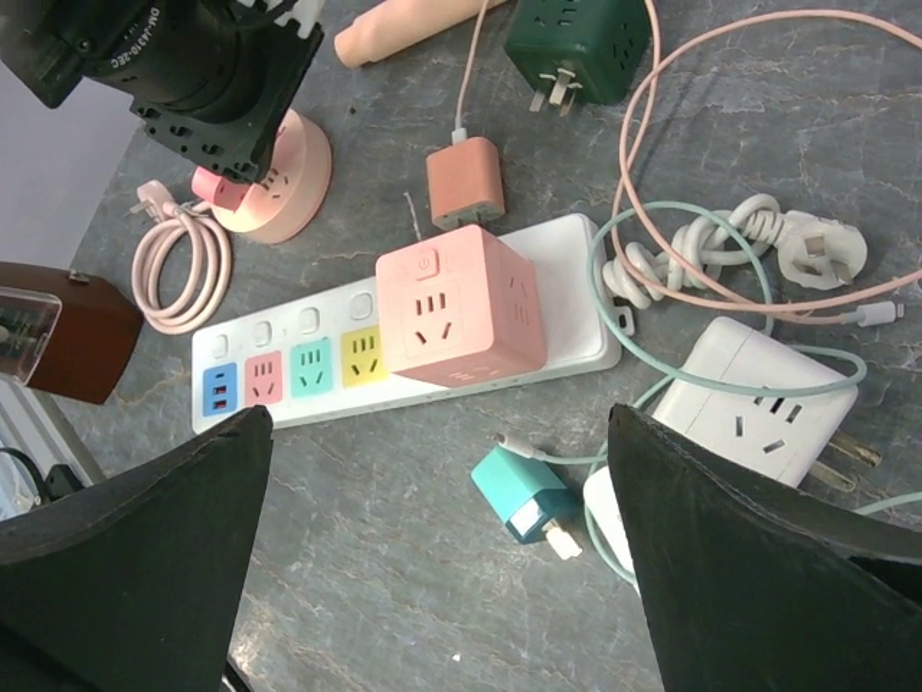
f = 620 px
Q1. Would the fingertips end up beyond the pink plastic plug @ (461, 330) if the gripper moved forward exactly 200 millimetres?
A1. yep

Q2. Seen from the wrist camera, is moving the white power strip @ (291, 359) toward the teal charger a move to the right or to the left?
A2. right

Q3. Moving forward 260 millimetres, would the gripper's fingertips go farther than the white power strip?
A3. yep

Q4. Which way, left or right, should the pink plastic plug be dragged across the image to reach the white power strip?
A4. left

Q5. Would the fingertips go beyond being level with the teal charger if the gripper moved 90 millimetres the way it points?
A5. yep

